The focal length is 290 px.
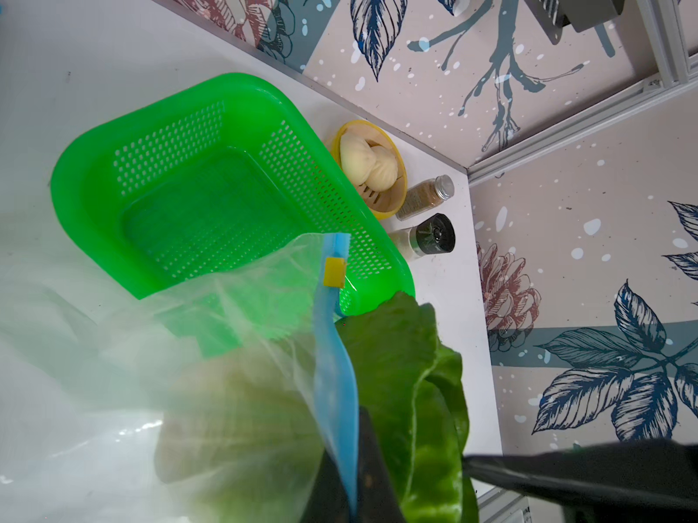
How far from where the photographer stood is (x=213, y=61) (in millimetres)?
421

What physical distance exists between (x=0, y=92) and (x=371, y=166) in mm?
412

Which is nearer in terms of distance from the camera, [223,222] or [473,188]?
[223,222]

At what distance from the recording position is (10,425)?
246 mm

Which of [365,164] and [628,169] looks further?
[628,169]

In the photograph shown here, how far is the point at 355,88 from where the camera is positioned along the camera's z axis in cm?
59.9

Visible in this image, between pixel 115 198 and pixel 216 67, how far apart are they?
0.811 ft

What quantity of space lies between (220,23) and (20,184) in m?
0.36

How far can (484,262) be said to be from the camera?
0.85m

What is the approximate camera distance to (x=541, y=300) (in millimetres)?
718

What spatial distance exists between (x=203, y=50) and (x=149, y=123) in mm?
225

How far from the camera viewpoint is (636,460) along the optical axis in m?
0.11

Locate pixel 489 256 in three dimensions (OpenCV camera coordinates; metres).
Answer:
(0.398, -0.016, 0.836)

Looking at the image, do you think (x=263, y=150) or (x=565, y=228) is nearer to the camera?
(x=263, y=150)

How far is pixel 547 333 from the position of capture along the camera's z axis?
701 millimetres

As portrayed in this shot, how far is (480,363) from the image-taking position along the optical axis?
0.69 m

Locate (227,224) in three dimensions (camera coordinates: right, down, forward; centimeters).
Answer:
(-16.0, -4.7, 38.6)
